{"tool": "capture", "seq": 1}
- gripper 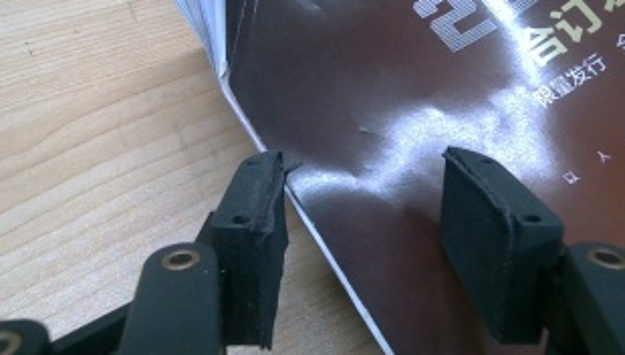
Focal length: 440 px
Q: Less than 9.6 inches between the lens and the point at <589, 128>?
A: Yes
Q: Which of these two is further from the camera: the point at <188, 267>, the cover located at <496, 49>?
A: cover located at <496, 49>
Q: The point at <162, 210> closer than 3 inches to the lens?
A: No
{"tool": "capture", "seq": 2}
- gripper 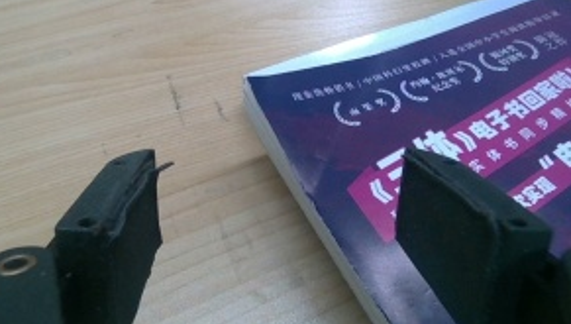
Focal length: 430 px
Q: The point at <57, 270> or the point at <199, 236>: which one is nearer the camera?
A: point at <57, 270>
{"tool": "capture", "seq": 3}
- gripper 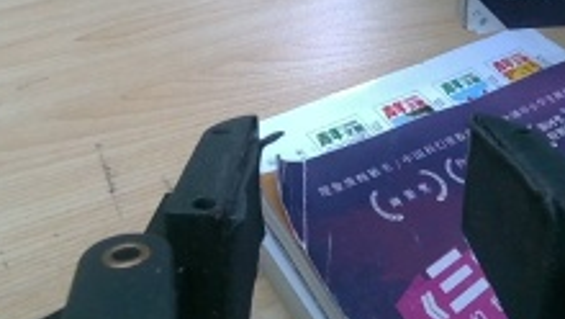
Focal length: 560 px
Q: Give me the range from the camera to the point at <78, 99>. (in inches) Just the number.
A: 10.4
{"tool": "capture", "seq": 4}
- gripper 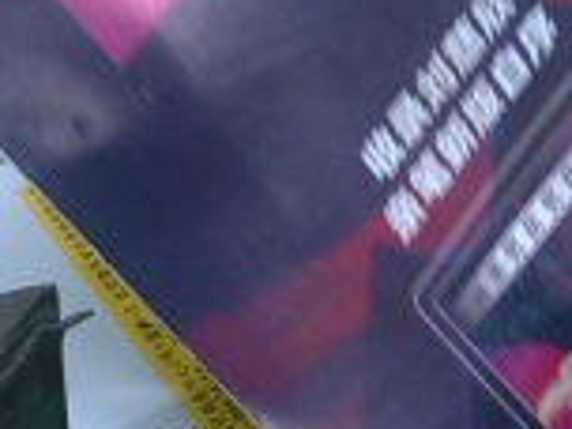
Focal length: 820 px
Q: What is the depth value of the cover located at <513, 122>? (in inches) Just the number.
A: 4.1
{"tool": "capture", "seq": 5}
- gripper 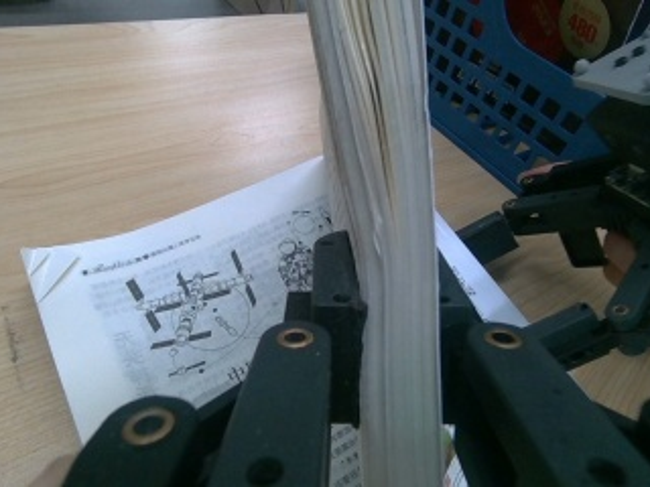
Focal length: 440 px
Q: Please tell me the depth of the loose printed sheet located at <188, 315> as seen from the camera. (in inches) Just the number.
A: 7.9
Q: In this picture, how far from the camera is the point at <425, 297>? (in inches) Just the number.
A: 3.2
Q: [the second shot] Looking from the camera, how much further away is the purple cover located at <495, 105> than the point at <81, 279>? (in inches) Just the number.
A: 4.8
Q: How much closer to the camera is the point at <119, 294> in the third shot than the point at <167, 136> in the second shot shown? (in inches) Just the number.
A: 6.0
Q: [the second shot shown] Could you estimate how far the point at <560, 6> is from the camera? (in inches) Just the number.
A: 9.2
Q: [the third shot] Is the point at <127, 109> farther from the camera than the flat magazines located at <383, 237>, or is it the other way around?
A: point at <127, 109>
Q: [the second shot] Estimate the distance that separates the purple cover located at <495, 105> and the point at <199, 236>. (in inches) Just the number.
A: 5.4
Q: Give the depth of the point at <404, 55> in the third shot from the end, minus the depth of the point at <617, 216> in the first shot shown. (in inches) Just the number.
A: 7.5
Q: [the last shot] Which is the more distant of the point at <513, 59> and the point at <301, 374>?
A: point at <513, 59>
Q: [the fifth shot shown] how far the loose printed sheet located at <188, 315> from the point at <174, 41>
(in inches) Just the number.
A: 11.2
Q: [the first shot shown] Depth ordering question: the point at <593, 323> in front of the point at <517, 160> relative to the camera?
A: Yes
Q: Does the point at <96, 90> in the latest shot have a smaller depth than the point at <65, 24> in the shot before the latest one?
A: No
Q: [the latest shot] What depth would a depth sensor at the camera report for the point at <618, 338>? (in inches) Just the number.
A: 6.5
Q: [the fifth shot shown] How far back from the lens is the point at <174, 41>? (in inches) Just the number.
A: 15.0
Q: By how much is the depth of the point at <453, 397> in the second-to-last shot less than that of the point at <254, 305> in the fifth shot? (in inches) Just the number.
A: 4.1
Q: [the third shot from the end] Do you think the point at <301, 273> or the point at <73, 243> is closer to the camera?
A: point at <301, 273>
